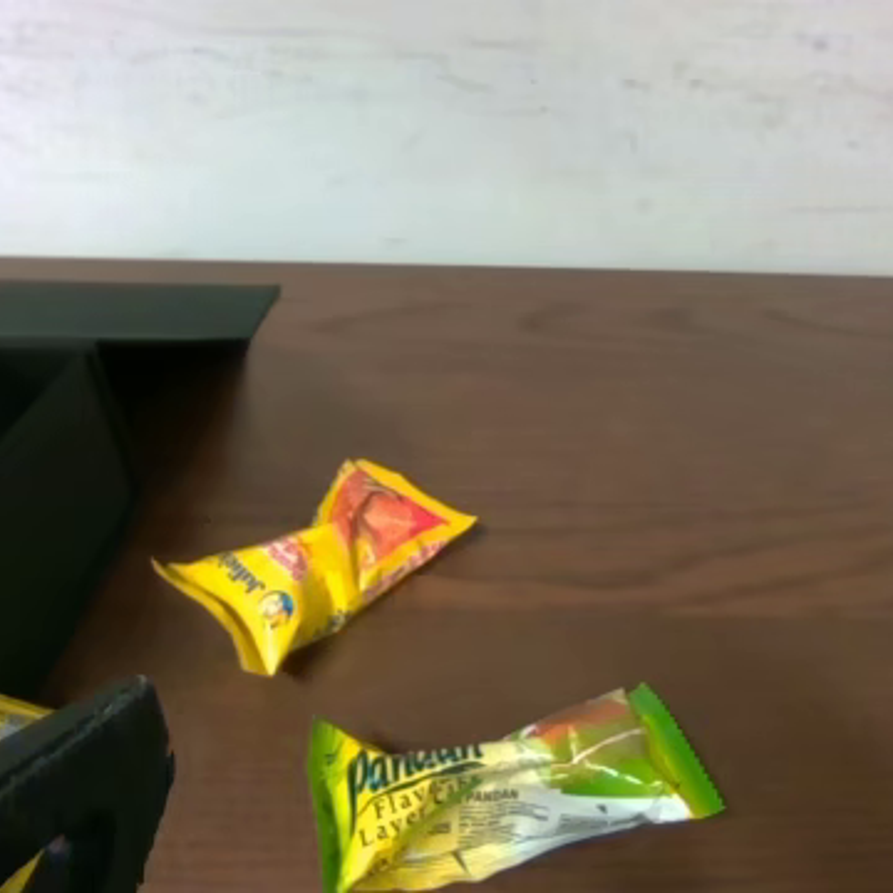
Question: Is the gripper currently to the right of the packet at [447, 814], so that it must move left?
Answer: yes

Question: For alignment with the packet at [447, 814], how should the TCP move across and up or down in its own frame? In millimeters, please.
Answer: left by 28, then down by 123

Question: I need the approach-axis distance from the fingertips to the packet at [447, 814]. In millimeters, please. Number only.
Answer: 94

